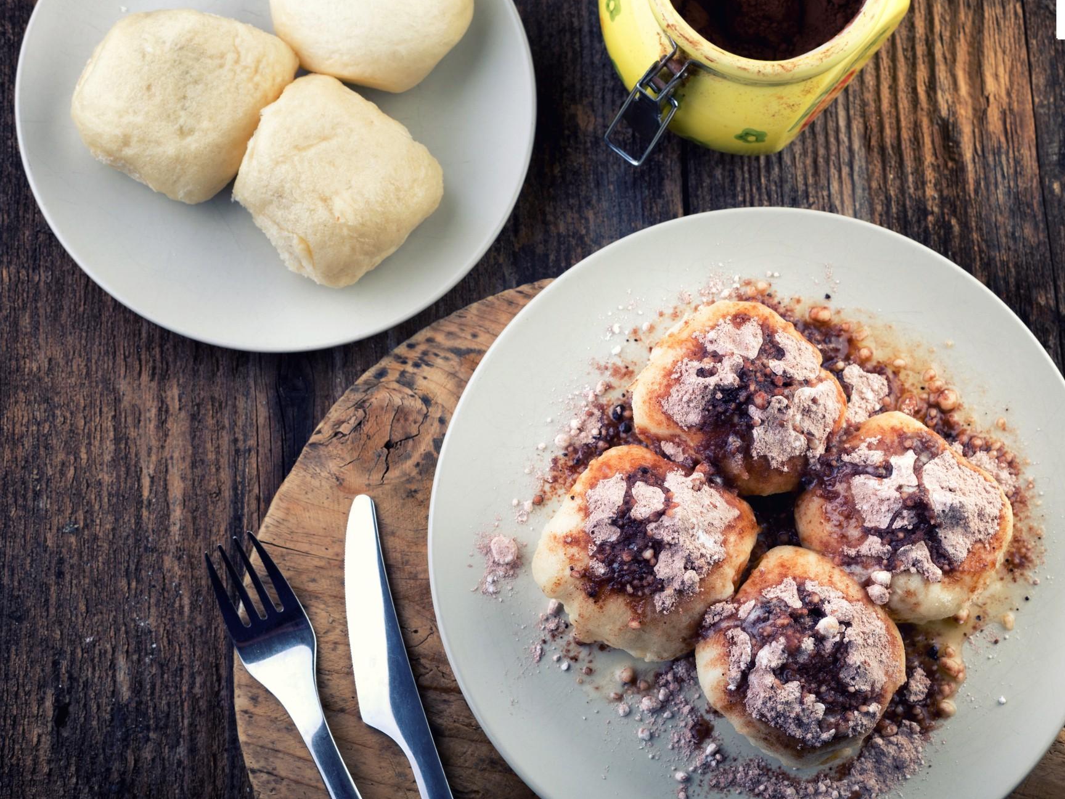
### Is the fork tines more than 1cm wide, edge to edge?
yes

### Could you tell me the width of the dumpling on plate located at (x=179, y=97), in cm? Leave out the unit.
6.8

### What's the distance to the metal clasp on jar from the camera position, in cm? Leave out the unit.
39.1

